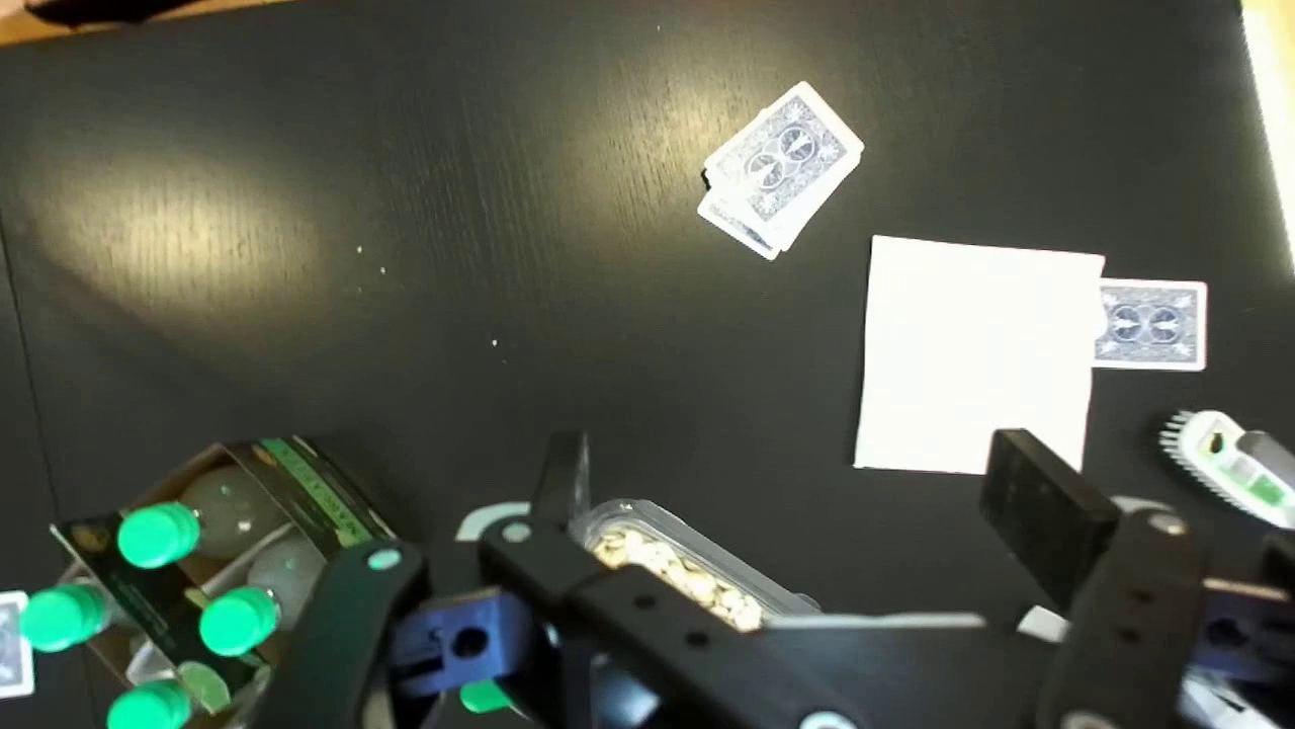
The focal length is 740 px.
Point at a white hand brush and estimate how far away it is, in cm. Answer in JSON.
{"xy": [1239, 469], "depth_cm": 50.1}
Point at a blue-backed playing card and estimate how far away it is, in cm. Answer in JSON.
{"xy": [1152, 324], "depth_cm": 52.6}
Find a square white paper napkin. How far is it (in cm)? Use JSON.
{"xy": [976, 355], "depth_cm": 51.7}
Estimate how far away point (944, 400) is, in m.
0.52
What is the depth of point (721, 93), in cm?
51.4
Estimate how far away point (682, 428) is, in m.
0.51
